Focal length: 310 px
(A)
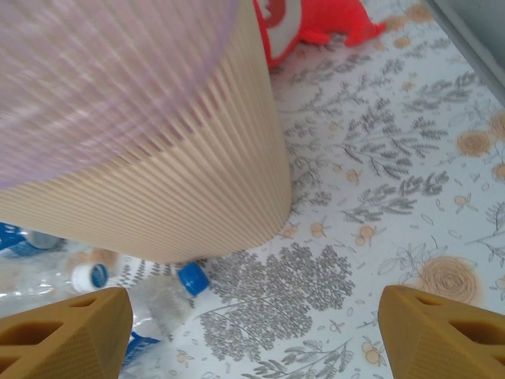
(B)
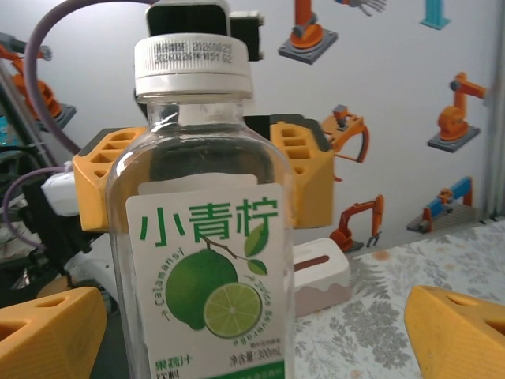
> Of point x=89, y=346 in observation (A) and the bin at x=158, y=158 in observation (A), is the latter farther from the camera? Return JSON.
{"estimate": true}
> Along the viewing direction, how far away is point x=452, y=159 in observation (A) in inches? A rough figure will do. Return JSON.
{"estimate_in": 12}
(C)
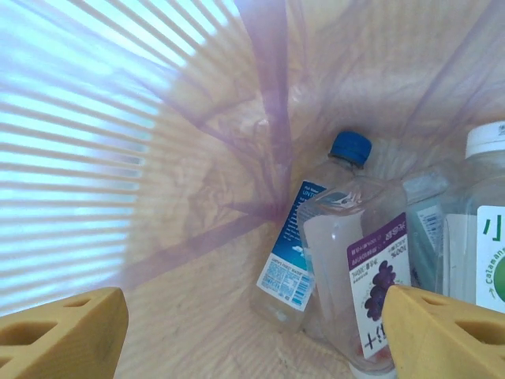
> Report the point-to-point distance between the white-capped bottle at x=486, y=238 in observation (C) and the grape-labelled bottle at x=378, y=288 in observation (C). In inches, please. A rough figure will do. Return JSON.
{"estimate_in": 3}
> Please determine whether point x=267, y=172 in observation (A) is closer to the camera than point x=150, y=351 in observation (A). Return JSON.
{"estimate": true}
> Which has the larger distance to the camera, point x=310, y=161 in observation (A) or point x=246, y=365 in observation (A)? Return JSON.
{"estimate": "point x=310, y=161 in observation (A)"}
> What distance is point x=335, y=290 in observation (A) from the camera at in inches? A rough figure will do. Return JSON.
{"estimate_in": 11}
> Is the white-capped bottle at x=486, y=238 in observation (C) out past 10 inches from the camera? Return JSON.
{"estimate": false}
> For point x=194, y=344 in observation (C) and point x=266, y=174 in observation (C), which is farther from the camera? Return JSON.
{"estimate": "point x=266, y=174 in observation (C)"}
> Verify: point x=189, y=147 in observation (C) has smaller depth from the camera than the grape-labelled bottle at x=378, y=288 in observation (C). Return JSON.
{"estimate": true}
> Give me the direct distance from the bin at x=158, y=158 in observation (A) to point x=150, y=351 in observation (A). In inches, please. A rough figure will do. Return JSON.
{"estimate_in": 9}
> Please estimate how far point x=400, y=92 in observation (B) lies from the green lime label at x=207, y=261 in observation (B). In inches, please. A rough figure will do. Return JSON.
{"estimate_in": 28}
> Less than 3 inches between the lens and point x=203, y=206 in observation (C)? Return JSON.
{"estimate": false}
